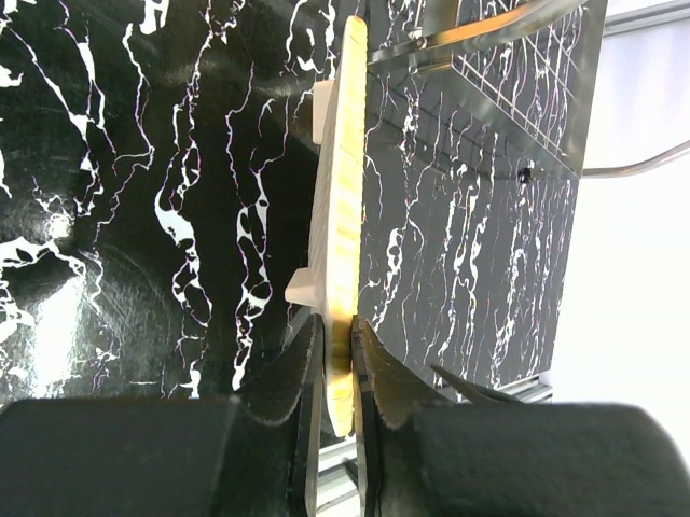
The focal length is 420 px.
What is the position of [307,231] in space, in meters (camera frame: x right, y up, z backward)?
(-0.030, 0.024, -0.324)

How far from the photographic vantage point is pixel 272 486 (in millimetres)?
61

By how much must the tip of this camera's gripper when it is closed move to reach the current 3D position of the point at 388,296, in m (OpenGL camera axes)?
(0.043, -0.014, -0.261)

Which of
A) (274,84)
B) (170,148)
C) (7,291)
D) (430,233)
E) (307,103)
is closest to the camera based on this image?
(7,291)

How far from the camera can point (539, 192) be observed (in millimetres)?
671

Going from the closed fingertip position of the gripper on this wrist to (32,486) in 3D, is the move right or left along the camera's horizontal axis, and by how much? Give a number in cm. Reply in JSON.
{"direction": "left", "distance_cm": 2.0}

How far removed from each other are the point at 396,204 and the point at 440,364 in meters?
0.216

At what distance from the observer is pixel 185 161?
0.812 feet

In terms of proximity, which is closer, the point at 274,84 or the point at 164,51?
the point at 164,51

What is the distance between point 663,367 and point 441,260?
54.8cm

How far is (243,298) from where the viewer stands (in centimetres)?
28.9

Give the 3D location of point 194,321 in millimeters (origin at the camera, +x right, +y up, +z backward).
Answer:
(-96, -37, -265)

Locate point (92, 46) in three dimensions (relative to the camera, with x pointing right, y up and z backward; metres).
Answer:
(-0.126, 0.107, -0.206)

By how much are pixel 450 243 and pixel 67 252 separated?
37.8 cm

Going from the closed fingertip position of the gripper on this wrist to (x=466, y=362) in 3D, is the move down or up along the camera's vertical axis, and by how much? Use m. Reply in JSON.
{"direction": "down", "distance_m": 0.112}

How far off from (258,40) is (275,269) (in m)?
0.154

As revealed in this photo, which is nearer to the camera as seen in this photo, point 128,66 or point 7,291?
point 7,291

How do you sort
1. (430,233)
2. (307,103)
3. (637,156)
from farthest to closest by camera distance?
(637,156) > (430,233) > (307,103)

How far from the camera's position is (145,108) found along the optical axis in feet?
0.746

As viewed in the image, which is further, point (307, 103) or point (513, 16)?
point (307, 103)

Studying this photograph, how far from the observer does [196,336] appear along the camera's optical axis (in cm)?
26.7

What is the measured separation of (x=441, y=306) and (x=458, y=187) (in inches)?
5.43

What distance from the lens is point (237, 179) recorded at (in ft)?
0.900

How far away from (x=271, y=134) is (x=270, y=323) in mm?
135

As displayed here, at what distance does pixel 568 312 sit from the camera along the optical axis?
2.731ft

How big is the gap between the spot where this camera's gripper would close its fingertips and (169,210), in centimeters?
14.8

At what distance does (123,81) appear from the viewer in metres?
0.218
